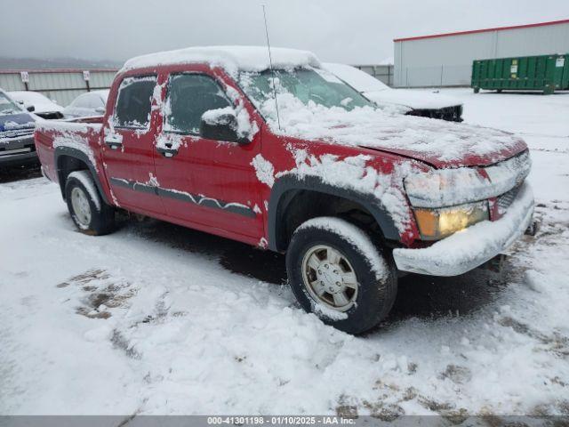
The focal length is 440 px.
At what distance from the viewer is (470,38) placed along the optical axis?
100ft

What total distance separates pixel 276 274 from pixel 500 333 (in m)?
1.87

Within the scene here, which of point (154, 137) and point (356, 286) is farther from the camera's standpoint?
point (154, 137)

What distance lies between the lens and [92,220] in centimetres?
512

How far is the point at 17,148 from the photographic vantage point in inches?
343

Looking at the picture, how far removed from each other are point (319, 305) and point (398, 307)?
0.68 m

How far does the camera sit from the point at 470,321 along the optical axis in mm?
3055

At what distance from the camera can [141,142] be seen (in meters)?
4.02

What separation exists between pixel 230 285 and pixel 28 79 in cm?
2072

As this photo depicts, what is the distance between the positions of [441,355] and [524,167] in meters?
1.44

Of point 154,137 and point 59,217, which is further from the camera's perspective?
point 59,217

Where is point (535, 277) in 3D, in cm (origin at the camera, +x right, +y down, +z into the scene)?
(200, 51, 349)

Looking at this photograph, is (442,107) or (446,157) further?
(442,107)

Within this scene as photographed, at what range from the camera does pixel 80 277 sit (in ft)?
13.3

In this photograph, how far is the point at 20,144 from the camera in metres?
8.76

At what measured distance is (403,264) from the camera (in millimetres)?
2523

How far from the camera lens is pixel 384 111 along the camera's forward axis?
13.6 ft

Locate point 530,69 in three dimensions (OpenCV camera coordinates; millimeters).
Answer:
(12052, -7040, 21500)

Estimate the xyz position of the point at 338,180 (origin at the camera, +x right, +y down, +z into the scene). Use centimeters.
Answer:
(33, -21, 271)

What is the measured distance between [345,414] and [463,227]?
1.26 m

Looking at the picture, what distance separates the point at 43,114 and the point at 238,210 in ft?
39.3

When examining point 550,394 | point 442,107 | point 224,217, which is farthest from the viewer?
point 442,107

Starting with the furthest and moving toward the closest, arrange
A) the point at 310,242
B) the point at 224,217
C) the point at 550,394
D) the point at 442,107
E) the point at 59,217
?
1. the point at 442,107
2. the point at 59,217
3. the point at 224,217
4. the point at 310,242
5. the point at 550,394
